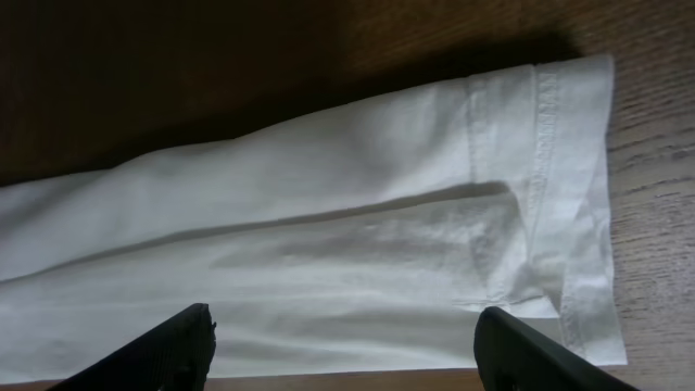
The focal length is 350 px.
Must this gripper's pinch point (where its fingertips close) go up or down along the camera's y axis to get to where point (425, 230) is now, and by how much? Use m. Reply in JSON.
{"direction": "up", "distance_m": 0.020}

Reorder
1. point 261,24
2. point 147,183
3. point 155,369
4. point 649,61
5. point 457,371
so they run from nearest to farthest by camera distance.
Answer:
point 155,369, point 649,61, point 261,24, point 147,183, point 457,371

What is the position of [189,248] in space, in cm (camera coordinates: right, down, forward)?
(-7.7, 2.7, 17.4)

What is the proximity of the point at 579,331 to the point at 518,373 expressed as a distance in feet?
0.325

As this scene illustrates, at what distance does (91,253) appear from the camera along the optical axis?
0.660ft

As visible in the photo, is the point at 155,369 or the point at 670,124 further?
the point at 670,124

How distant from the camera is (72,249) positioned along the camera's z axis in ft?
0.666

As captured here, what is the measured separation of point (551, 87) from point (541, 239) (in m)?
0.059

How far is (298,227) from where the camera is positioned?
0.157 metres

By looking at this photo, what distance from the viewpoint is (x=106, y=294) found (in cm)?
21.3

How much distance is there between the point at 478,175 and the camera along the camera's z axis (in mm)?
127

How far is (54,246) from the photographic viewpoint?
0.204 meters

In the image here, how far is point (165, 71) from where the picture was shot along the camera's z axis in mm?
158

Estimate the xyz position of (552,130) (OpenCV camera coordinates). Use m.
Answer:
(0.069, -0.021, 0.116)

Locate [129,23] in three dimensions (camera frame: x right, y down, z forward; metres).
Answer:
(-0.094, -0.075, 0.154)

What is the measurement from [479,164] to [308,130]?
0.066m

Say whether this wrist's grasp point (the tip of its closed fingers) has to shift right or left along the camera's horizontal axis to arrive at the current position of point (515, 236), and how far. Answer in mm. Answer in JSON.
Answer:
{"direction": "right", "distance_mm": 63}

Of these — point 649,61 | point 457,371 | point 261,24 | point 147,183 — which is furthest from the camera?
point 457,371

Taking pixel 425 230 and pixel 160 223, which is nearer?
pixel 425 230

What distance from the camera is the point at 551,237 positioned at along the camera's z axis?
0.137 metres

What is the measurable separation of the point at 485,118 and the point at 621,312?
0.111m

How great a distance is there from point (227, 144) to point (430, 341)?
0.131 meters

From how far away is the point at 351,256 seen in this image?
151mm

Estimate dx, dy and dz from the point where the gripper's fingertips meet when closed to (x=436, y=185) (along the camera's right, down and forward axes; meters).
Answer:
(0.035, -0.038, 0.038)

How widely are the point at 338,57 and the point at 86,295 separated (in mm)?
213

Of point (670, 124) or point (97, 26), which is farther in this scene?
point (97, 26)

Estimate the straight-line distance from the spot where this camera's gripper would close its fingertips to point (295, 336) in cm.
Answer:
10.7
